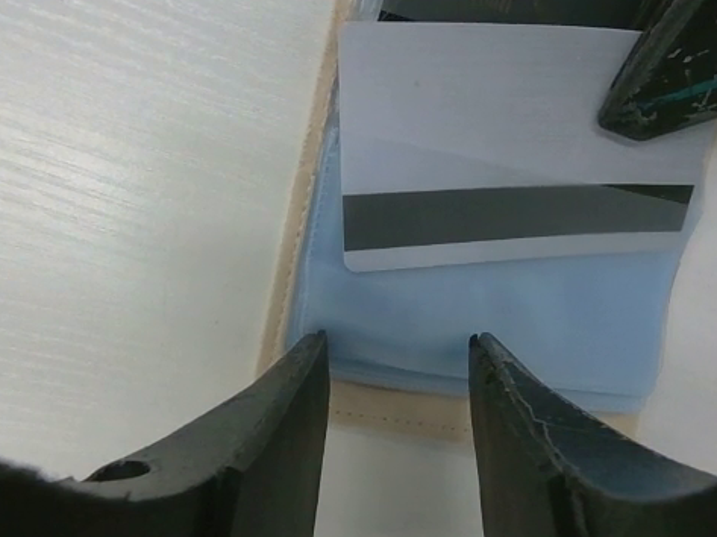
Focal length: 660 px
The distance between the lens and the striped white card is 14.8 cm.
The width of the striped white card is 5.2 cm.
